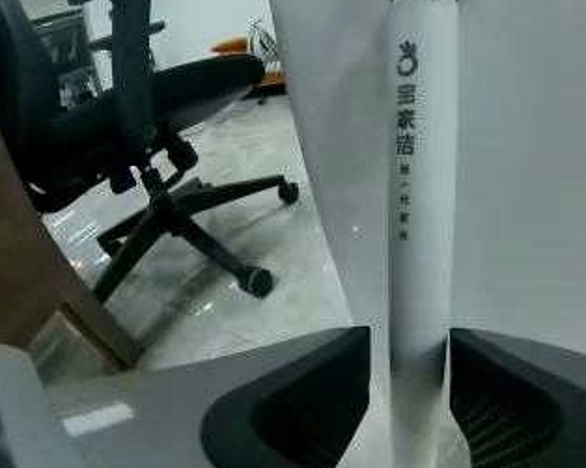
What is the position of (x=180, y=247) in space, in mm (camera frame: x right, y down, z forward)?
(-335, 42, 887)

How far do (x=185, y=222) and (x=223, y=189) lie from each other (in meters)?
0.14

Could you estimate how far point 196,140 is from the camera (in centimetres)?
202.6

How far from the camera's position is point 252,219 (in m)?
0.89

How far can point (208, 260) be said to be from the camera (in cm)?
78.8

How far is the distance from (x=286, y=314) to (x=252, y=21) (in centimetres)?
377.5

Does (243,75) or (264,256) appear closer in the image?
(243,75)

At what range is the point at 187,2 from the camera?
3.42 metres

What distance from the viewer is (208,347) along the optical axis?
0.56 m

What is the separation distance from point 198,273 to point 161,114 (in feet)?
1.31

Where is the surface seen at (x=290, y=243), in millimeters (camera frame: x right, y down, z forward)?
(-7, 23, 735)

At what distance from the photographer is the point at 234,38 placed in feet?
11.04

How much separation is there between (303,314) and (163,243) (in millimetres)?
591

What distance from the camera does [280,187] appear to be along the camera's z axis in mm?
876

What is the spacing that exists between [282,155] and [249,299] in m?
0.85

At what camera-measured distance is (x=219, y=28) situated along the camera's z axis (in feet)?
11.16

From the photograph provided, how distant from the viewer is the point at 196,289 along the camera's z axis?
0.70 meters

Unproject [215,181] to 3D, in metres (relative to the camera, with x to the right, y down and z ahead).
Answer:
(-0.340, -0.216, 1.273)

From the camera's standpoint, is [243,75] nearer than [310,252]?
Yes

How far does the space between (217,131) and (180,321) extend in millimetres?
1777

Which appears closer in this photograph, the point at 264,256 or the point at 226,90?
the point at 226,90
